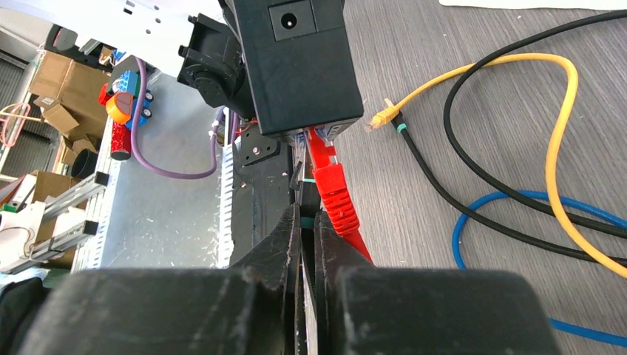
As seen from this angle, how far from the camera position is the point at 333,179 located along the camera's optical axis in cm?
10.1

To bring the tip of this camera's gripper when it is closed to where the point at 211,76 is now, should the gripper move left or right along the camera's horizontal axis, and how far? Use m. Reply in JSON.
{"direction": "left", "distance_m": 0.122}

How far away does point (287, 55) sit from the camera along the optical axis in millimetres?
84

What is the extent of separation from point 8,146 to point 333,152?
418.5 centimetres

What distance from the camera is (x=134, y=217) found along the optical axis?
60.9cm

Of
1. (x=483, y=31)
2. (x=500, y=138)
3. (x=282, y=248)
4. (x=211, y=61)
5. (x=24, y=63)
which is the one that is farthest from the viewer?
(x=24, y=63)

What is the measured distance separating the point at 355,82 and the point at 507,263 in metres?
0.25

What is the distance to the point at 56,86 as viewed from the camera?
2.29 m

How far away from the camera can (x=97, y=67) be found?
1.65m

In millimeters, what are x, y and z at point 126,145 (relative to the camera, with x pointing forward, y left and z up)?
(690, 410, 72)

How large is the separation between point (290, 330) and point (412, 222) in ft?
0.90

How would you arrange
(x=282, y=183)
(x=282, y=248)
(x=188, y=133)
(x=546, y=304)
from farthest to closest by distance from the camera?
(x=188, y=133) > (x=282, y=183) > (x=546, y=304) > (x=282, y=248)

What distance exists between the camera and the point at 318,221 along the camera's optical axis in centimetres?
12.3

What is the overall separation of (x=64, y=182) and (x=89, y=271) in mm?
2931

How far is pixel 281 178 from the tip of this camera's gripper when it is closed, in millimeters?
287

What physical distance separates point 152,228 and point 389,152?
0.44 meters

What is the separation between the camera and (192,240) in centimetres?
49.0

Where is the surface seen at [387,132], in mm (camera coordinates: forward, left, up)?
(367, -82, 53)

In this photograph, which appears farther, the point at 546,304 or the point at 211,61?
the point at 211,61

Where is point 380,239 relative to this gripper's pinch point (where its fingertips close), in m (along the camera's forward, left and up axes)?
(0.180, -0.070, -0.046)

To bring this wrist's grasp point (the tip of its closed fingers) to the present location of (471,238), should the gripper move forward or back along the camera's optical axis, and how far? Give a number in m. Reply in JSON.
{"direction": "forward", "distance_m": 0.134}

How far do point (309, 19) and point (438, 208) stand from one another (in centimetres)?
26.4

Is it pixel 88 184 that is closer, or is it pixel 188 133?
pixel 188 133

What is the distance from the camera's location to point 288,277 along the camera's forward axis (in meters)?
0.07

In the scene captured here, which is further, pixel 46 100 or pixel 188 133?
pixel 46 100

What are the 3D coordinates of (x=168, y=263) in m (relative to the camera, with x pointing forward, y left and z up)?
(0.505, 0.233, -0.135)

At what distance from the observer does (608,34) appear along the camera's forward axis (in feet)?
0.91
